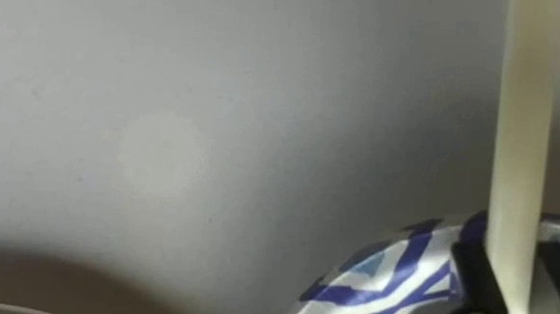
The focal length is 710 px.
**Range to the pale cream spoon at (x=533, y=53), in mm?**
about 141 millimetres

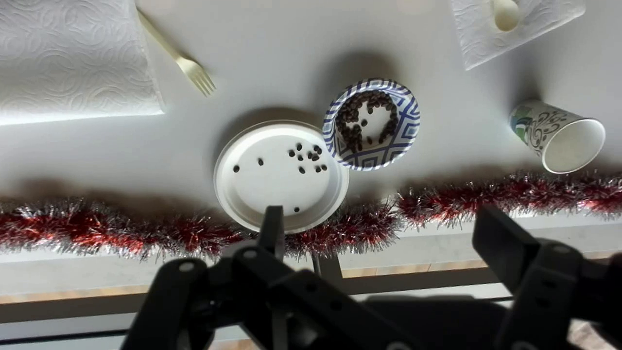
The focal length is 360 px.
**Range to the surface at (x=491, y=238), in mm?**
about 146 millimetres

